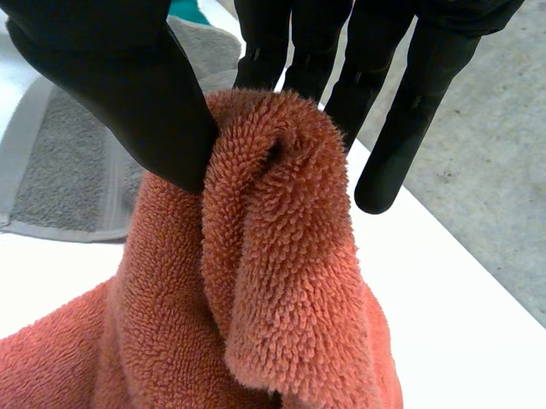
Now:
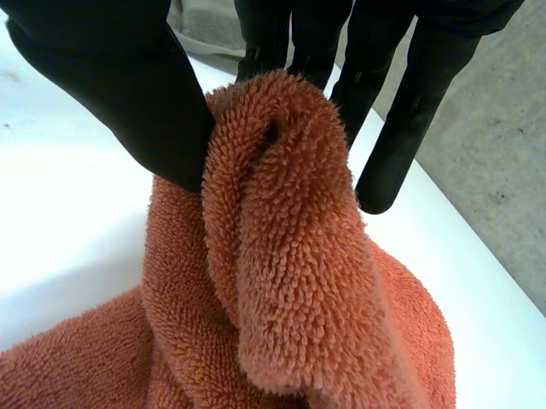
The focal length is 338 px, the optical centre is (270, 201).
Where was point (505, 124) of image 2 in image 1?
[442, 107]
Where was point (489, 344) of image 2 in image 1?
[444, 314]
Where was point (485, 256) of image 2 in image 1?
[440, 233]
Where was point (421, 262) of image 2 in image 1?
[375, 245]
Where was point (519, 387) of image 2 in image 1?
[473, 349]
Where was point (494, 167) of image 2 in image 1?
[439, 148]
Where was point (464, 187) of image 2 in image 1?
[415, 171]
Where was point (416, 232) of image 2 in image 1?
[369, 217]
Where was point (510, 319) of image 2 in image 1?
[465, 288]
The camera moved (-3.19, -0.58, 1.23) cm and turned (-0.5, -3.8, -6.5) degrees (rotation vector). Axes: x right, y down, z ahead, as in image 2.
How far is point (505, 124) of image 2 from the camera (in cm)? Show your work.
In image 1: (442, 107)
Lens distortion: small
Without the rotation = (442, 107) rotated by (0.5, 3.8, 6.5) degrees = (482, 122)
Shift in x = 482 − 505 = -23 px
Pixels from centre = 482 − 270 = 212 px
Depth = (focal length × move right − pixels from centre × move ahead) / shift = (338 × (-3.19) − 212 × 1.23) / (-23) = (-1078.22 − 260.76) / (-23) = -1338.98 / (-23) = 58.2 cm
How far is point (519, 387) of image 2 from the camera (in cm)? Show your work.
In image 1: (473, 349)
Lens distortion: small
Without the rotation = (473, 349) rotated by (0.5, 3.8, 6.5) degrees = (485, 376)
Shift in x = 485 − 519 = -34 px
Pixels from centre = 485 − 270 = 215 px
Depth = (focal length × move right − pixels from centre × move ahead) / shift = (338 × (-3.19) − 215 × 1.23) / (-34) = (-1078.22 − 264.45) / (-34) = -1342.67 / (-34) = 39.5 cm
